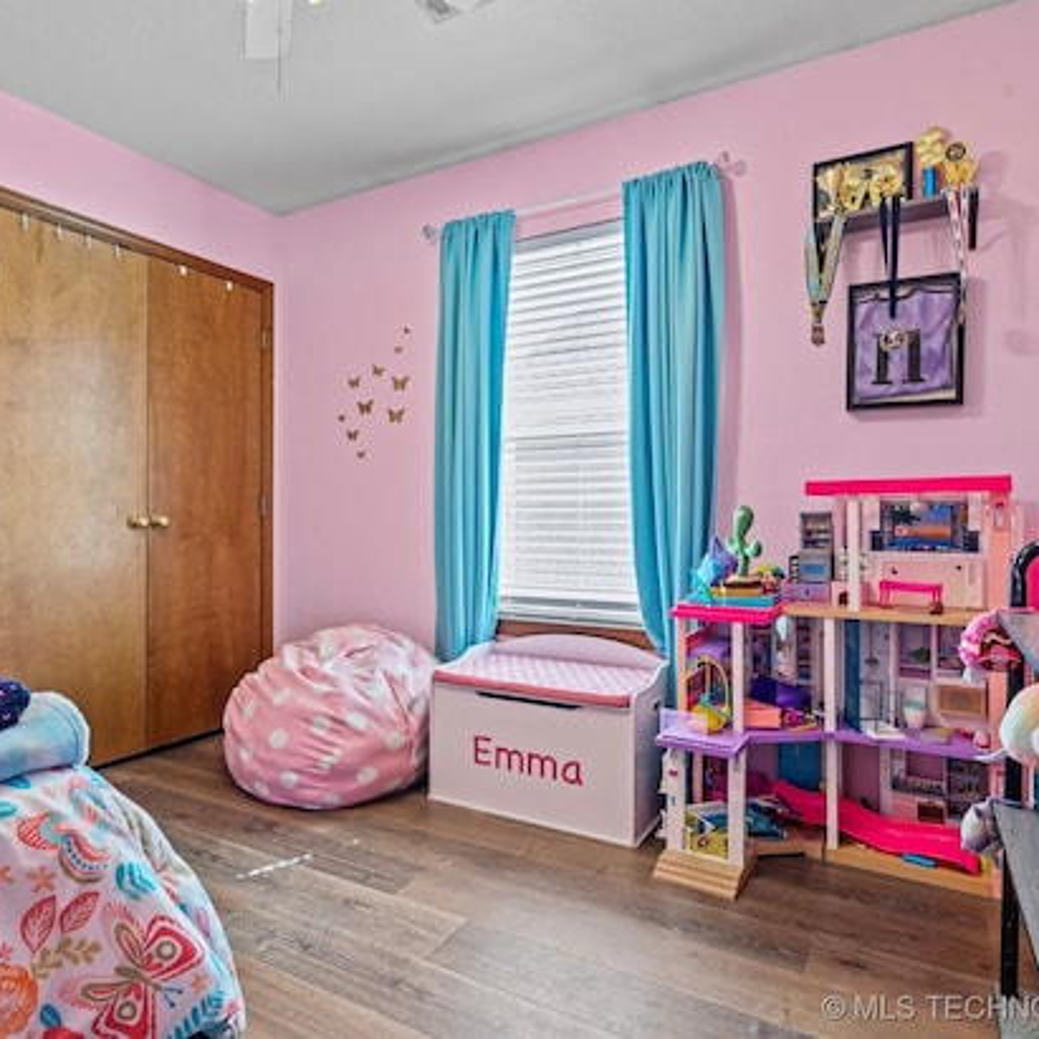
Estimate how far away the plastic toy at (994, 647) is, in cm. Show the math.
Opposite edges: (989, 610), (989, 671)
Actual span ≈ 10.9 cm
Apparent span = 671 - 610 = 61 px
Focal length ≈ 740 px
Depth = focal length × actual span / apparent span = 740 × 10.9 / 61 = 132.2 cm
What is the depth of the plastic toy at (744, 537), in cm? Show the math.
Opposite edges: (736, 507), (751, 573)
Actual span ≈ 20.1 cm
Apparent span = √((751 - 736)² + (573 - 507)²) = 68 px
Depth = focal length × actual span / apparent span = 740 × 20.1 / 68 = 218.7 cm
